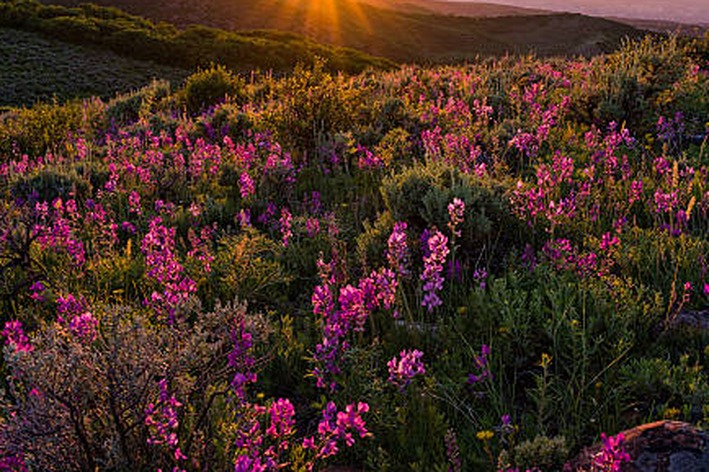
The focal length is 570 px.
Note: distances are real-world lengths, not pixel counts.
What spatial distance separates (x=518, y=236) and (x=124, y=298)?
3131mm

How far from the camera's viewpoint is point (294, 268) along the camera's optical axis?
4.58m

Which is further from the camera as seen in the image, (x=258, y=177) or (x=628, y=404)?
(x=258, y=177)

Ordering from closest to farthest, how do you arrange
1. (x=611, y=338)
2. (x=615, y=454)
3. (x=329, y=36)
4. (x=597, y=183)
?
(x=615, y=454) < (x=611, y=338) < (x=597, y=183) < (x=329, y=36)

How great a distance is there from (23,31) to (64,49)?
18.1 feet

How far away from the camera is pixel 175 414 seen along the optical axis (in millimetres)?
2664

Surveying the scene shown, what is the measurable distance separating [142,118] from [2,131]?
8.19 feet

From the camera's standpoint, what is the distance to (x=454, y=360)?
3230 millimetres

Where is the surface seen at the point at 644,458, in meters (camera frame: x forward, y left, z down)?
(2.18, -1.12, 0.86)

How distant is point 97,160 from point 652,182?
7.52m

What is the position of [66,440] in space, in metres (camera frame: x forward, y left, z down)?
(2.68, 1.29, 0.92)

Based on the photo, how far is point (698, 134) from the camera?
6834 millimetres

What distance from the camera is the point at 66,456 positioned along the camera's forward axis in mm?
2671

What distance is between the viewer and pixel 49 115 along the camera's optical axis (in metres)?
11.2

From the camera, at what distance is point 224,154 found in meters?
7.74

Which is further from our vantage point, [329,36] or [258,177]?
[329,36]

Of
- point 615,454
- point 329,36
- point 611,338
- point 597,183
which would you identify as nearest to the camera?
point 615,454

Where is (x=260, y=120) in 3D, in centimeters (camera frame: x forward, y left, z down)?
(960, 158, -197)

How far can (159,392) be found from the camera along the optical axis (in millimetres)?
2716

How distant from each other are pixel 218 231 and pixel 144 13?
229ft

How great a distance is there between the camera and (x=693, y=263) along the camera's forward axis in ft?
12.3

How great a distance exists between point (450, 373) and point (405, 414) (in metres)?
0.48

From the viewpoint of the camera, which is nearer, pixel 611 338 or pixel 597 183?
pixel 611 338
